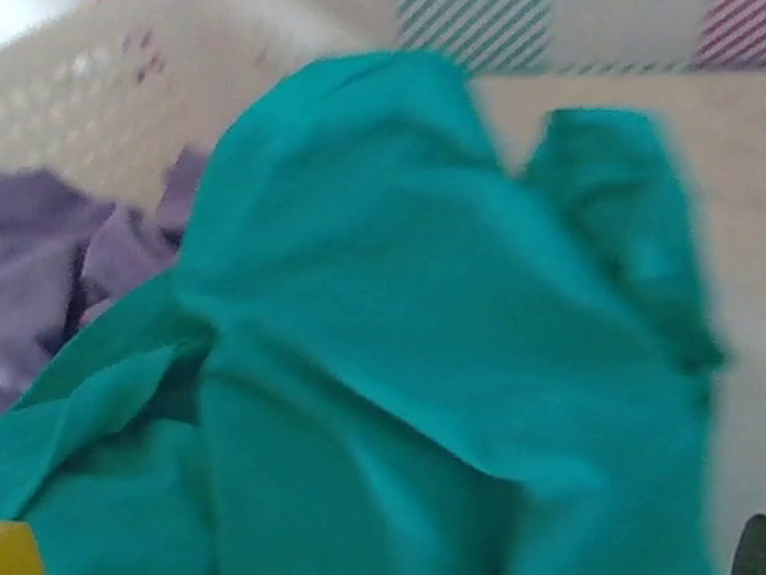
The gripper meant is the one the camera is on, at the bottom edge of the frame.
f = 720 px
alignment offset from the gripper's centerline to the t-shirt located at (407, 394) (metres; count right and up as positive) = [0.006, -0.033]
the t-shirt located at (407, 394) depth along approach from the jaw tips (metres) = 0.084
